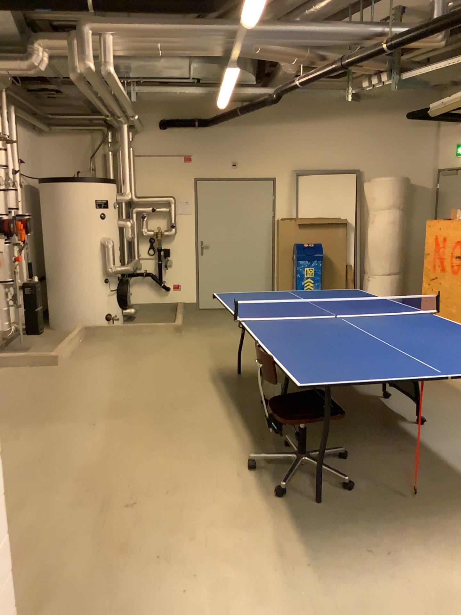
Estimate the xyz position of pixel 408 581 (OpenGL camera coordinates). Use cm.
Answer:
(75, -118, -216)

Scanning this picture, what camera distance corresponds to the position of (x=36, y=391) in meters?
4.35

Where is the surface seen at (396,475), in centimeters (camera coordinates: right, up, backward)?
(97, -102, -300)

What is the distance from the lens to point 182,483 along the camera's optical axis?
2.94 m

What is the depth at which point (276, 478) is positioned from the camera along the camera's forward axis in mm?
2994

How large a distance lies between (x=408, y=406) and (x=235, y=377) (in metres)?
1.52

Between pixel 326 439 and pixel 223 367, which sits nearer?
pixel 326 439

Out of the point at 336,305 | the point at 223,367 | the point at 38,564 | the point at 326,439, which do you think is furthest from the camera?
the point at 223,367

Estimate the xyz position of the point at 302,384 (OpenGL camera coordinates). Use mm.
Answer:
(352, -403, -2469)

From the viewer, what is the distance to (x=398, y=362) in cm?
269

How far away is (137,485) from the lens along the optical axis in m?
2.90

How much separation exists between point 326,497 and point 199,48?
3888 millimetres

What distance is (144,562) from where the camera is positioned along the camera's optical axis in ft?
7.47

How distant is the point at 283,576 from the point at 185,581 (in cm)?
42

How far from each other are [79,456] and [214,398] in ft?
4.18

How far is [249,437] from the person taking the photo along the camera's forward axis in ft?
11.5

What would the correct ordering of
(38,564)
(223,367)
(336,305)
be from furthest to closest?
(223,367)
(336,305)
(38,564)

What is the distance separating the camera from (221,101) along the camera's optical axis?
4945 millimetres

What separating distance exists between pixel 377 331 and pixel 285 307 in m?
0.71

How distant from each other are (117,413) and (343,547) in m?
2.08

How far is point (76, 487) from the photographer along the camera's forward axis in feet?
9.41

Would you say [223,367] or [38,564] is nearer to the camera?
[38,564]
